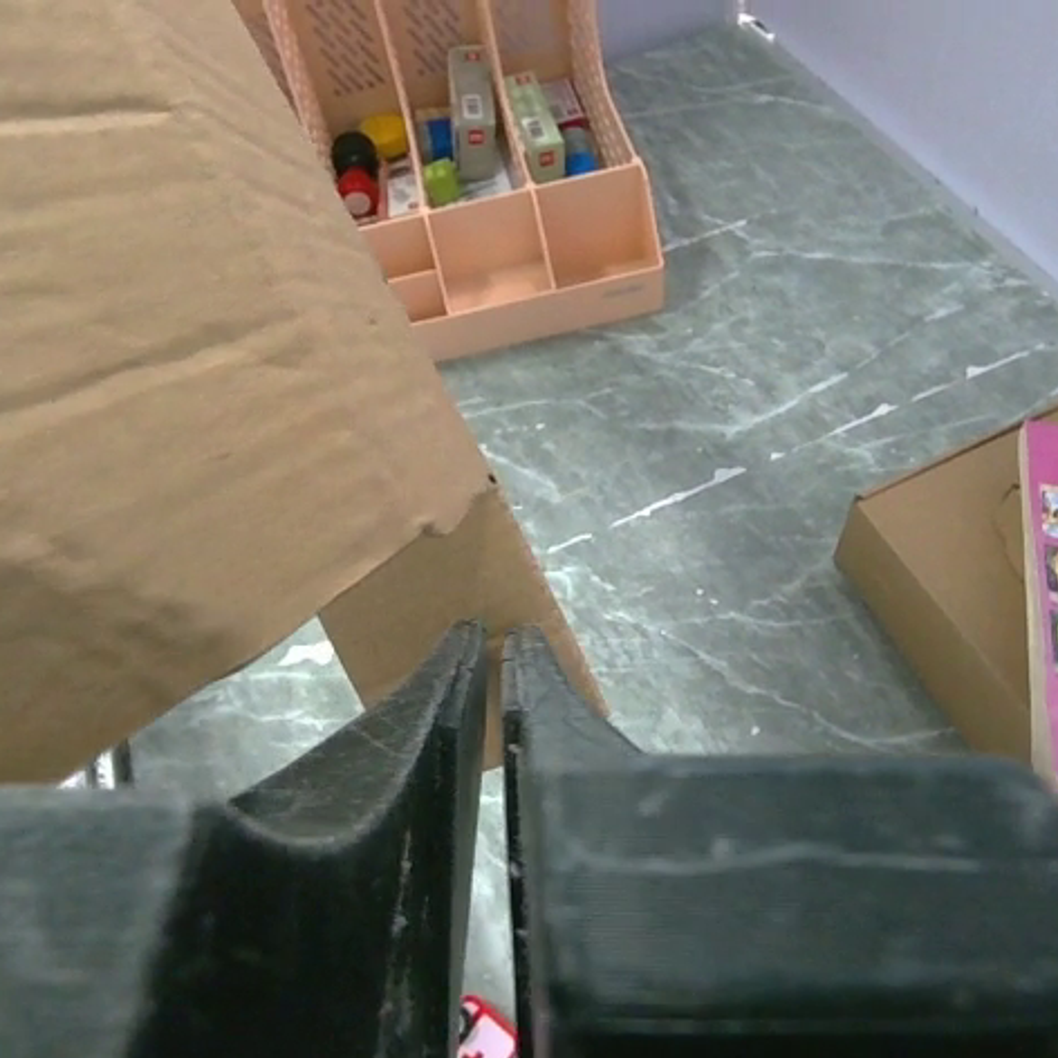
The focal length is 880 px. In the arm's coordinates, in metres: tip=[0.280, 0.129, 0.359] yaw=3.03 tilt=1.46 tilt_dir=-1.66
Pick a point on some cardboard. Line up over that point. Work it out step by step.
Cardboard: pixel (126, 420)
Spot straight below the gripper: (617, 945)
Error right in the picture ≈ -0.044 m
Error up in the picture ≈ 0.008 m
Picture right, in the arm's axes = (cos(yaw), sin(yaw)) = (cos(3.03), sin(3.03)) = (-0.994, 0.111)
Picture up, in the arm's axes = (-sin(yaw), cos(yaw)) = (-0.111, -0.994)
Move = error right × picture right + error up × picture up = -0.044 × (-0.994, 0.111) + 0.008 × (-0.111, -0.994) = (0.043, -0.013) m
Goal = tip + move = (0.280, 0.129) + (0.043, -0.013) = (0.323, 0.116) m
Distance to move = √(0.043² + (-0.013)²) = 0.045 m
Already lined up (within 0.02 m)? 0.045 ≥ 0.02, so no
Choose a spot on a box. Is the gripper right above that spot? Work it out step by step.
Box: pixel (944, 521)
Spot straight below the gripper: (617, 945)
Error right in the picture ≈ 0.191 m
Error up in the picture ≈ 0.201 m
Picture right, in the arm's axes = (cos(yaw), sin(yaw)) = (cos(3.03), sin(3.03)) = (-0.994, 0.111)
Picture up, in the arm's axes = (-sin(yaw), cos(yaw)) = (-0.111, -0.994)
Move = error right × picture right + error up × picture up = 0.191 × (-0.994, 0.111) + 0.201 × (-0.111, -0.994) = (-0.212, -0.179) m
Goal = tip + move = (0.280, 0.129) + (-0.212, -0.179) = (0.068, -0.050) m
Distance to move = √((-0.212)² + (-0.179)²) = 0.277 m
Lined up (within 0.02 m)? 0.277 ≥ 0.02, so no
